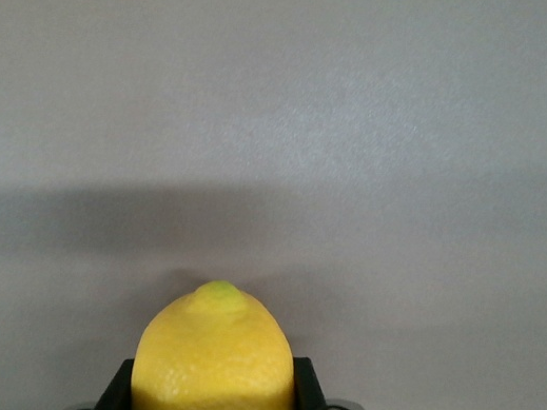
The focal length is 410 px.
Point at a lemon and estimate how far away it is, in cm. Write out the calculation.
Position in the image: (212, 378)
Edges: (132, 380), (292, 380)
Apparent span = 292 − 132 = 160 px
True span ≈ 5.4 cm
Distance from the camera = focal length × true span / apparent span = 410 × 5.4 / 160 = 13.8 cm
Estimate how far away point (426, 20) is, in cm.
17.0
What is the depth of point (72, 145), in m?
0.176
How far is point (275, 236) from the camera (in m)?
0.181
